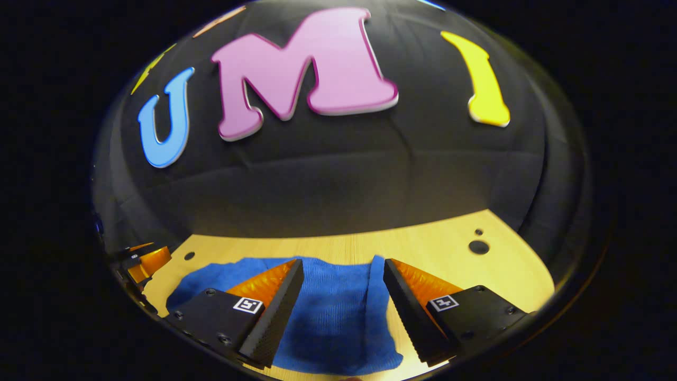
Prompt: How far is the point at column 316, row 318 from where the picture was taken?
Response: Depth: 19.8 cm.

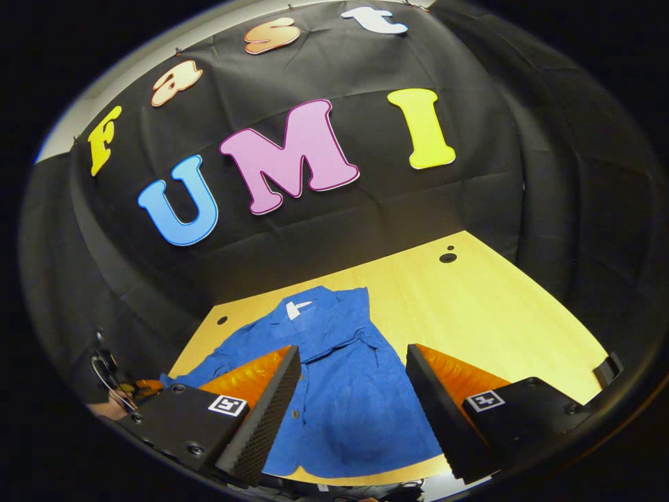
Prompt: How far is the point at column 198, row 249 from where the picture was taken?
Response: Depth: 72.4 cm.

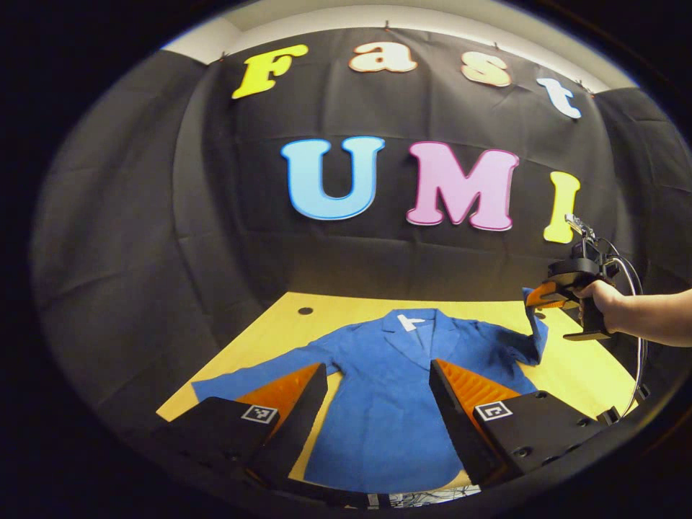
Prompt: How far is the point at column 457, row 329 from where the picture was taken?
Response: Depth: 52.9 cm.

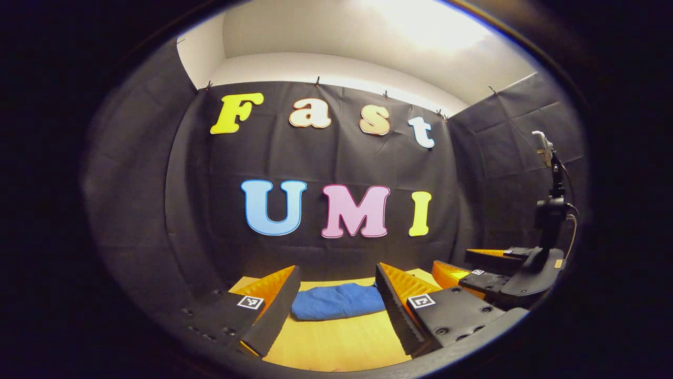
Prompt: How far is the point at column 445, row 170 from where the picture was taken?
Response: Depth: 96.4 cm.

